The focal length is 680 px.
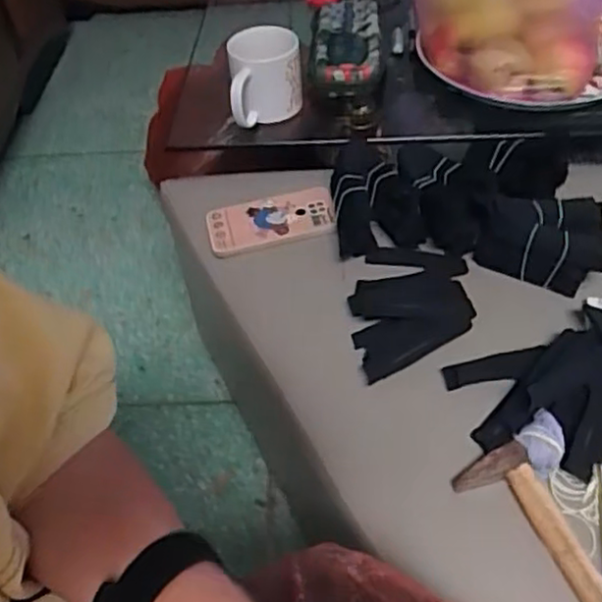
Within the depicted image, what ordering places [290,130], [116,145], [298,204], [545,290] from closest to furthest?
[545,290], [298,204], [290,130], [116,145]

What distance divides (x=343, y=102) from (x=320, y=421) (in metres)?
0.47

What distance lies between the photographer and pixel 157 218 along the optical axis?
1.42 meters

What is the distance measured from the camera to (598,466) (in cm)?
57.6

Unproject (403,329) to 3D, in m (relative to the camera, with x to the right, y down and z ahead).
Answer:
(0.103, 0.029, 0.685)

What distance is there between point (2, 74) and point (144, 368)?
0.76 meters

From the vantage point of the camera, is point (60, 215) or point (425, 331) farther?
point (60, 215)

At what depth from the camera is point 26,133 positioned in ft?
5.28

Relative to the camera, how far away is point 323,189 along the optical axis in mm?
834

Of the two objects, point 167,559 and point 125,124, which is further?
point 125,124

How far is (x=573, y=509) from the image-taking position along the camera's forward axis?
1.886 feet

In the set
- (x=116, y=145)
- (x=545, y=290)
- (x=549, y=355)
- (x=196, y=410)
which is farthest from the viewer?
(x=116, y=145)

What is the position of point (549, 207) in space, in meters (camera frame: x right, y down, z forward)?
(0.260, -0.098, 0.701)

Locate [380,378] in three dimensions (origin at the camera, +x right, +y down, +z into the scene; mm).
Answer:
(77, 75, 659)

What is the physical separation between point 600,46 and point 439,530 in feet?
2.05

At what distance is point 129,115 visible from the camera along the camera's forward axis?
169.2 cm

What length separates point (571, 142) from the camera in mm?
912

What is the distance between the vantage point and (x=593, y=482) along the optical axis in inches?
22.59

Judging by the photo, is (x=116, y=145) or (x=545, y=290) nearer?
(x=545, y=290)

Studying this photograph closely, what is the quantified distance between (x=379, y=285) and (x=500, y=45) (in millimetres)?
356

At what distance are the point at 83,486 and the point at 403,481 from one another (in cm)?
38.1

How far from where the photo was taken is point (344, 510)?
0.67m

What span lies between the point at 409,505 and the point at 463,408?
10.6 cm
